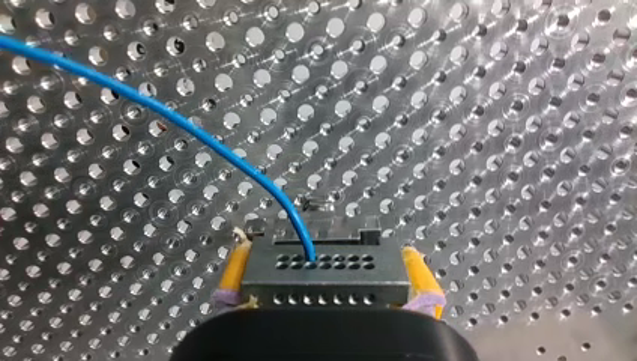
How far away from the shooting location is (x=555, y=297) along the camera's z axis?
290 millimetres

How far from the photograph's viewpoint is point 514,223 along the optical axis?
268 mm

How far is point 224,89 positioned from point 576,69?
181mm

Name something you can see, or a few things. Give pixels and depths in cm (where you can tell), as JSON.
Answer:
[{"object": "blue cable", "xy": [153, 104]}, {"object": "tabletop", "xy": [487, 151], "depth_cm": 25.0}, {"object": "connector", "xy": [323, 276]}]

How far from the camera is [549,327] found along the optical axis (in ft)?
0.98

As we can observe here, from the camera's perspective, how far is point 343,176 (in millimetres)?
256

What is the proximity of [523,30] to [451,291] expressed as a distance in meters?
0.16

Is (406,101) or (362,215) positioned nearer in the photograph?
(406,101)

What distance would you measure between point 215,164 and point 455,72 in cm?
13.7

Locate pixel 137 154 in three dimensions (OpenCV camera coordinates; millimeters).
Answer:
(-101, -21, 250)

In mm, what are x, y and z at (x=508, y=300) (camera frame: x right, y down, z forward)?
(120, 68, 291)

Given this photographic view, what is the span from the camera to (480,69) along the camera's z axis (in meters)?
0.23

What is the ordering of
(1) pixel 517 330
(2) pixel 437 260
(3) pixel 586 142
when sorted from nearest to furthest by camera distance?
(3) pixel 586 142 → (2) pixel 437 260 → (1) pixel 517 330

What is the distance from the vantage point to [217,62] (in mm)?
230

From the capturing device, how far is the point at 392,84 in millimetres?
235

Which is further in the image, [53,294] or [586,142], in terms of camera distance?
[53,294]

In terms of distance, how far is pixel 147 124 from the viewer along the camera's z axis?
0.24 m

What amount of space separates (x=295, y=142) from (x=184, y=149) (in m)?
0.06
